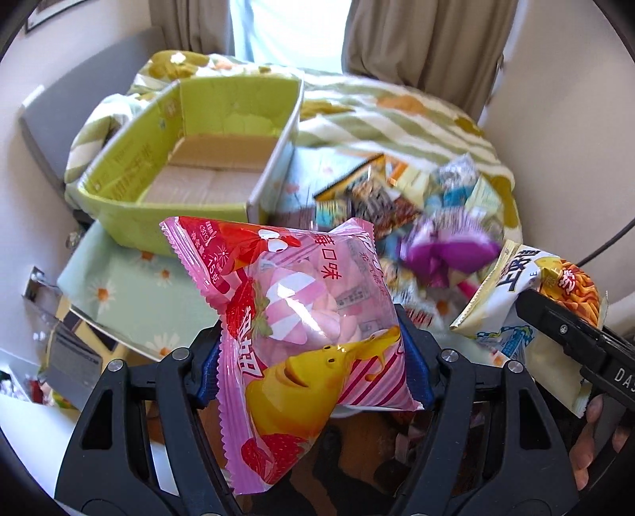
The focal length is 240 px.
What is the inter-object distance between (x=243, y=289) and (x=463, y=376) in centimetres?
8.6

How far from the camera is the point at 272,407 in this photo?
0.067 metres

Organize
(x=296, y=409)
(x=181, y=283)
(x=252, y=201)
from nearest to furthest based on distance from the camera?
(x=296, y=409) < (x=252, y=201) < (x=181, y=283)

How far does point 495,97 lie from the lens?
0.952 metres

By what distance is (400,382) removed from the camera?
81 mm

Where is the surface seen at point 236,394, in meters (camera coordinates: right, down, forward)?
(-0.028, 0.053, 0.070)

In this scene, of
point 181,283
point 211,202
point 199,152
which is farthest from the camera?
point 199,152

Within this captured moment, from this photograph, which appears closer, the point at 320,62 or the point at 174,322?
the point at 174,322

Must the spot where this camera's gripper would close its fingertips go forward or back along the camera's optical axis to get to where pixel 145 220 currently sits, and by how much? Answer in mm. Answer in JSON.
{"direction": "forward", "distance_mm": 80}

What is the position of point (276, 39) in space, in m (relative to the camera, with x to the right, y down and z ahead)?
(-0.262, -1.315, 1.139)

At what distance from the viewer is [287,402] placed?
0.220ft

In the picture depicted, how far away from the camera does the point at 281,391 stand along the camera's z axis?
0.224ft

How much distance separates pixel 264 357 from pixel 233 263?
0.038 metres

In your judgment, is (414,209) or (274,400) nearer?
(274,400)

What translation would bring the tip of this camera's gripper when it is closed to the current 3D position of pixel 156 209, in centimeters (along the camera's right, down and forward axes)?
(-15.3, -6.8, 6.5)

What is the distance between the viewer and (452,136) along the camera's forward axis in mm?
838

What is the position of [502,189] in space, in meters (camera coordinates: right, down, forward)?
(0.670, -0.199, 0.677)

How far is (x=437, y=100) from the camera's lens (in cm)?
104.7

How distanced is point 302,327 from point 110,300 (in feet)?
1.054

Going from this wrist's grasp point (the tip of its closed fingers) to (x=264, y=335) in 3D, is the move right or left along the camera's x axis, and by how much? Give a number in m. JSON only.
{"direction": "left", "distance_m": 0.018}

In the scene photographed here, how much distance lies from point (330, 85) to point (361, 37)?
417 mm

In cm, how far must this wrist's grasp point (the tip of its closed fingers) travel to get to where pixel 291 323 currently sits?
5.1

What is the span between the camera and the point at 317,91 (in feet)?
3.082

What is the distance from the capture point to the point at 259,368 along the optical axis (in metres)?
0.074

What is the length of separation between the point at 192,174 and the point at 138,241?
0.504ft

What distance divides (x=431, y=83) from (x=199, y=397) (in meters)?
1.607

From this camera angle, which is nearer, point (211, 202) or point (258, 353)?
point (258, 353)
